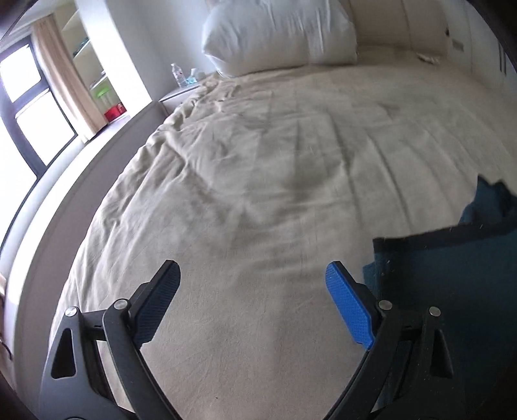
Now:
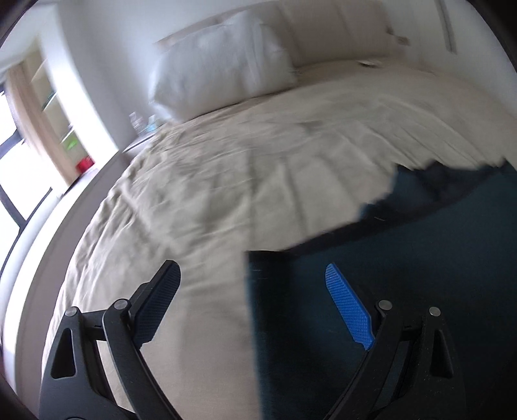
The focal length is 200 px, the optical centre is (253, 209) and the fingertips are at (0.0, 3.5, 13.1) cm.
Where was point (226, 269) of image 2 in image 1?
[333, 251]
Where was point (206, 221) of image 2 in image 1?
[295, 188]
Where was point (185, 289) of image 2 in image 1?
[277, 272]
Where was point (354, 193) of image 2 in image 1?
[446, 192]
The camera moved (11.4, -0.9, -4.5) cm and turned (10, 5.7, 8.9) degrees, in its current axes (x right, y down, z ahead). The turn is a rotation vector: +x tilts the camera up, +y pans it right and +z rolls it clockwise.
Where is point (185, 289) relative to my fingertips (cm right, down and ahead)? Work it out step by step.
In image 1: (277, 272)
Lens distortion: too large to triangulate
Depth by eye ≈ 24.9 cm
Right of the camera ≈ -9.4 cm
Down from the camera ≈ 11.2 cm
From the fingertips = (right, down, depth) − fingertips = (-9.4, 11.2, 24.9) − (0.0, 3.5, 13.1) = (-9.4, 7.7, 11.8) cm
Between the fingers? no
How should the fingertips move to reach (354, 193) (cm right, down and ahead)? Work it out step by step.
In image 1: (446, 192)
Lens distortion: too large to triangulate
Depth by eye ≈ 28.2 cm
Right of the camera ≈ 15.6 cm
Down from the camera ≈ -2.4 cm
From the fingertips = (right, down, depth) − fingertips = (15.6, -2.4, 28.2) − (0.0, 3.5, 13.1) = (15.6, -5.9, 15.1) cm
Between the fingers? no
